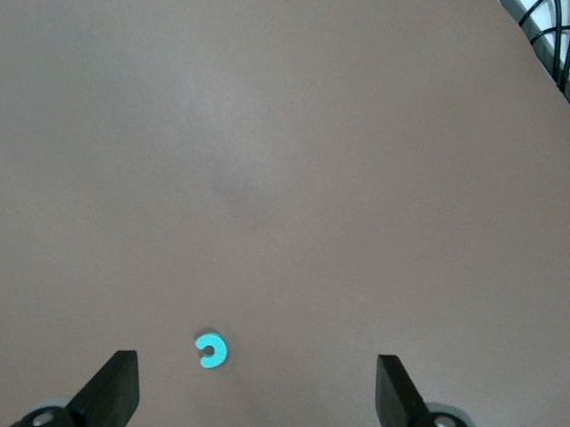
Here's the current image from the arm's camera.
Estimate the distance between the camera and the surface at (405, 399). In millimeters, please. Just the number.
117
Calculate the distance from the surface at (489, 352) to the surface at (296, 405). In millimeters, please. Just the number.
160
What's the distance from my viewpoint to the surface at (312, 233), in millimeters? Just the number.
323
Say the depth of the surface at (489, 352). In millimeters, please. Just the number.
320
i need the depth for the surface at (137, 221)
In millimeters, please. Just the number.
319
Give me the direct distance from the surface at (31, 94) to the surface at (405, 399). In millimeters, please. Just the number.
351
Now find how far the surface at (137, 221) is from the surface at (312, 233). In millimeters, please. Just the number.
138
